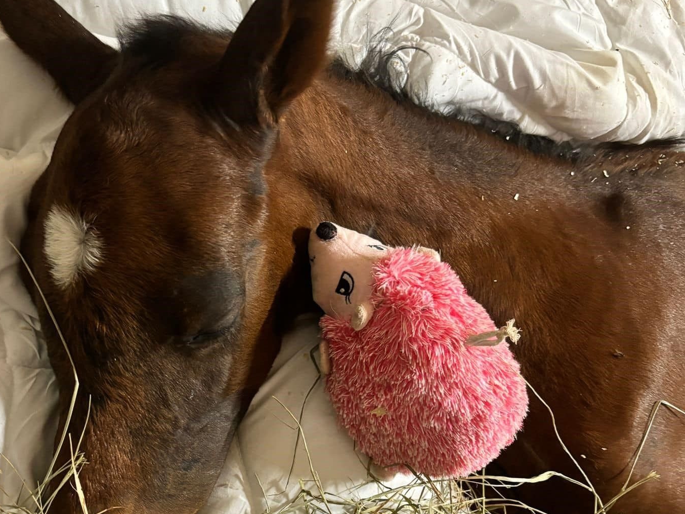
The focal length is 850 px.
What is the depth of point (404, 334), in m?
0.493
